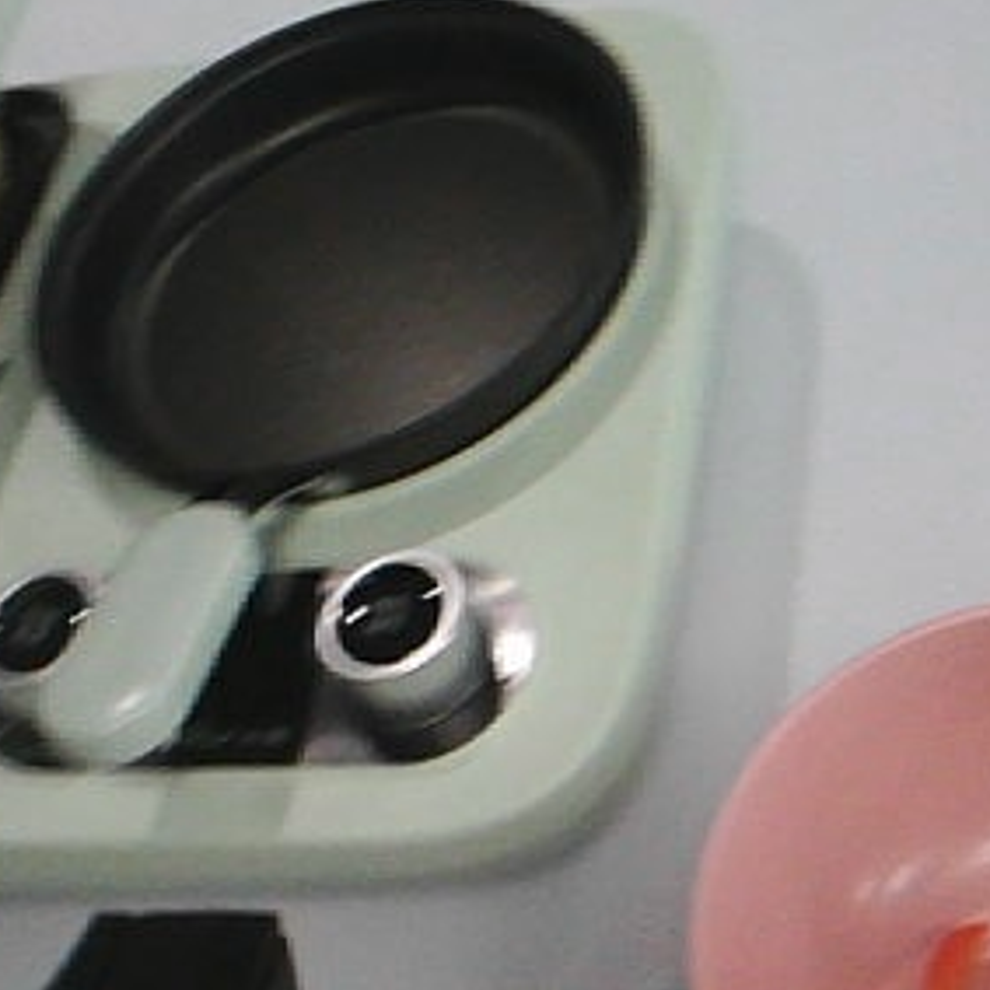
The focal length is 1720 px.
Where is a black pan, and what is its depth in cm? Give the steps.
Location: (344, 253)
Edges: (55, 397), (634, 107)
Size in the image = √((634 - 55)² + (397 - 107)²) = 648 px
Physical size ≈ 16.3 cm
Distance from the camera = focal length · physical size / size in the image = 1720 · 16.3 / 648 = 43.3 cm
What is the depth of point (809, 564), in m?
0.439
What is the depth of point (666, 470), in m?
0.393
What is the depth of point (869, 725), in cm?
35.1
